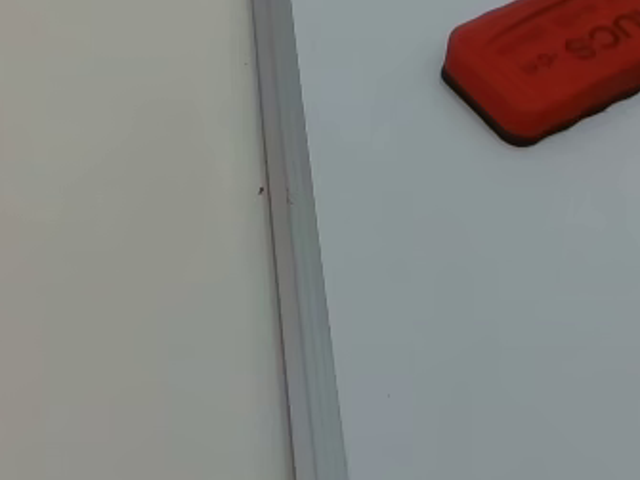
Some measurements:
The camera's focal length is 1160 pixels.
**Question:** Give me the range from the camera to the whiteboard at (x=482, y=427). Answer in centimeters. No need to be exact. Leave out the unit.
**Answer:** 39

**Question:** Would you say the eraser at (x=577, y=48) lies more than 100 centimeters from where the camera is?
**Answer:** No.

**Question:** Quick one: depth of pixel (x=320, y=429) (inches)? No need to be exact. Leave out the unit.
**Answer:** 15

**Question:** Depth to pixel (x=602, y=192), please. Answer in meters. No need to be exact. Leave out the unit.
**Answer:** 0.46

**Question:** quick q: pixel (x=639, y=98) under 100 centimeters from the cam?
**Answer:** Yes.

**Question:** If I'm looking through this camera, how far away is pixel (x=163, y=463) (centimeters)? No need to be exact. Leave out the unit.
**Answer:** 38

